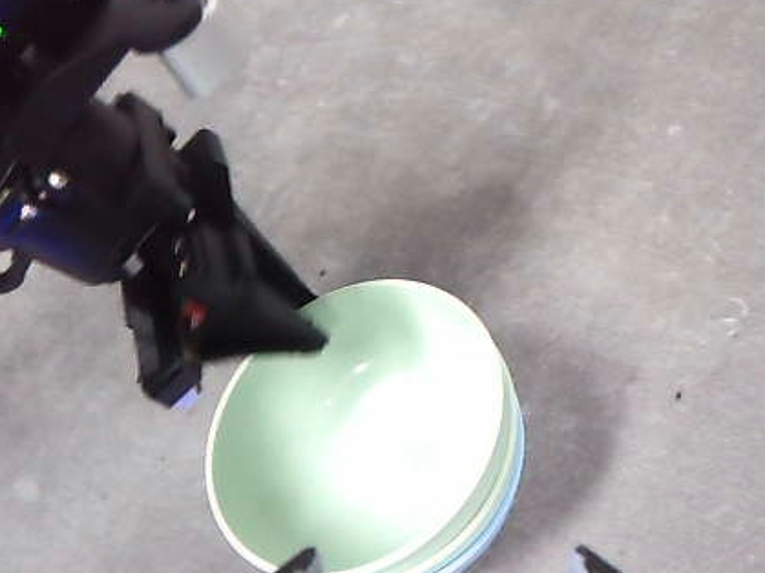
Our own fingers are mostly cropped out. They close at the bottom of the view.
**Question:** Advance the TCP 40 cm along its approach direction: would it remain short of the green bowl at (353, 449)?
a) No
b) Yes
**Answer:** a

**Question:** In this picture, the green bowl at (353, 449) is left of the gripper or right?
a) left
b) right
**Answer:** a

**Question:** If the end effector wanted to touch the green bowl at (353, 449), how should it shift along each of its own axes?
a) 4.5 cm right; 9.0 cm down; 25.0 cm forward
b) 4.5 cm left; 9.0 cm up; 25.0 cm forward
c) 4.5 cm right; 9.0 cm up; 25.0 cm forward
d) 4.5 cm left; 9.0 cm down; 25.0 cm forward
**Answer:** d

